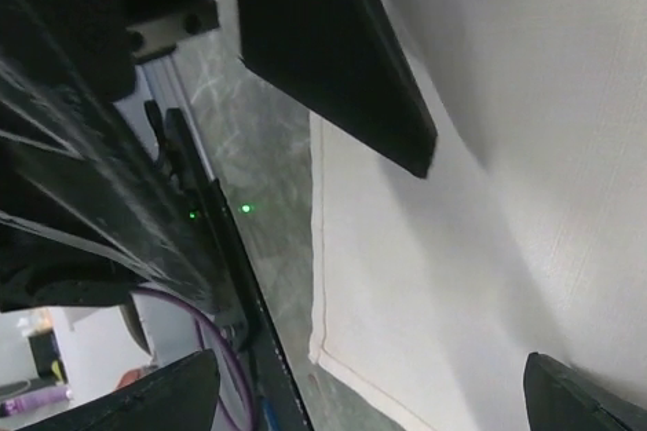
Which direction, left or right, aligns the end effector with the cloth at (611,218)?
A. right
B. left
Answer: A
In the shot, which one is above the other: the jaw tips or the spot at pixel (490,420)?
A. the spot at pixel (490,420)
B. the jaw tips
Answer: B
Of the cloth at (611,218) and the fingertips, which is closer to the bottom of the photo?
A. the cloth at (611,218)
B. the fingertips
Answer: B
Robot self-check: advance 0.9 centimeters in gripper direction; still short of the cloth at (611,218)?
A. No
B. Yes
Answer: B
